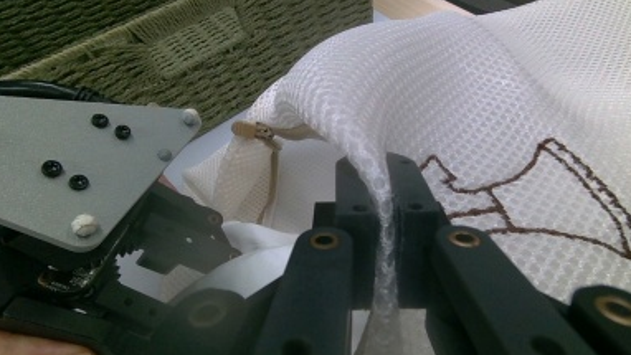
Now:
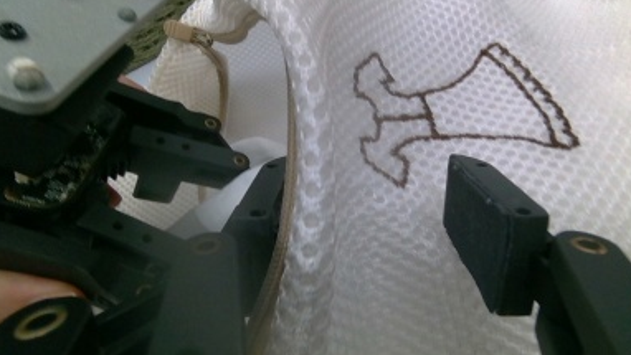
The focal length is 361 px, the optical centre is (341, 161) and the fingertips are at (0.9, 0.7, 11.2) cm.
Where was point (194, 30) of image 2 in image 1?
[257, 126]
